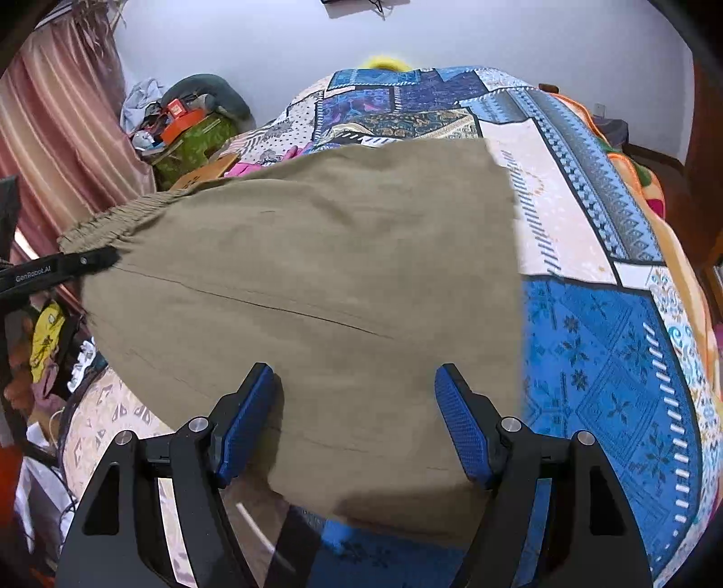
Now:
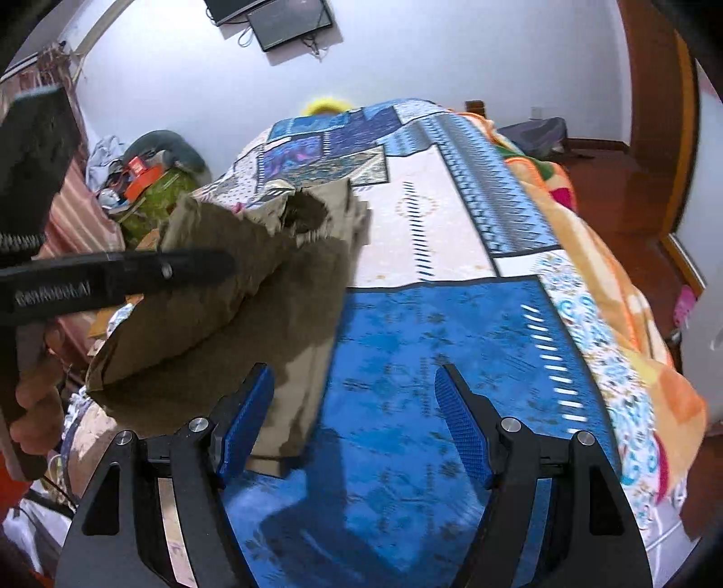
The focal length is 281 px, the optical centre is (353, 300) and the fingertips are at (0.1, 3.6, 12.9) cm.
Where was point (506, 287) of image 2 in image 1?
[627, 299]
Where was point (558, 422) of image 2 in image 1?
[669, 461]
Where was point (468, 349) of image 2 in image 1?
[602, 368]
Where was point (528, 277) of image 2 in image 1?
[643, 292]
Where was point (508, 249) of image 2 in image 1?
[622, 254]
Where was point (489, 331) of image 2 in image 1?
[619, 349]
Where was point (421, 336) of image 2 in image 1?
[559, 345]
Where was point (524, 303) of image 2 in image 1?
[644, 321]
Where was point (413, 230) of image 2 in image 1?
[524, 208]
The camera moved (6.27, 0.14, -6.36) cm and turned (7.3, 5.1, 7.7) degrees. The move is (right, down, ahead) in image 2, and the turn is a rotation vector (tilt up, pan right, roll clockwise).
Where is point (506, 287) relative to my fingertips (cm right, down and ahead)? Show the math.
Same point in image 1: (627, 299)
Lens distortion: too large to triangulate
Depth by eye ≈ 21.6 cm
Right of the camera ≈ 13.3 cm
Down from the camera ≈ -1.1 cm
From the fingertips = (right, down, depth) - fingertips = (13.3, -1.1, 21.6) - (0.1, 3.6, 12.9) = (13.2, -4.7, 8.7) cm
Would the fingertips close on that exact spot? no
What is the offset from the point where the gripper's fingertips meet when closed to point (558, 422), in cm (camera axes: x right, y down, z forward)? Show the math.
Same point in image 1: (669, 461)
Lens distortion: too large to triangulate
Depth by eye ≈ 12.0 cm
Right of the camera ≈ 12.1 cm
Down from the camera ≈ 7.2 cm
From the fingertips = (right, down, depth) - fingertips = (12.1, 7.2, 12.0) - (0.1, 3.6, 12.9) = (12.0, 3.6, -0.9) cm
Would the fingertips close on that exact spot? no
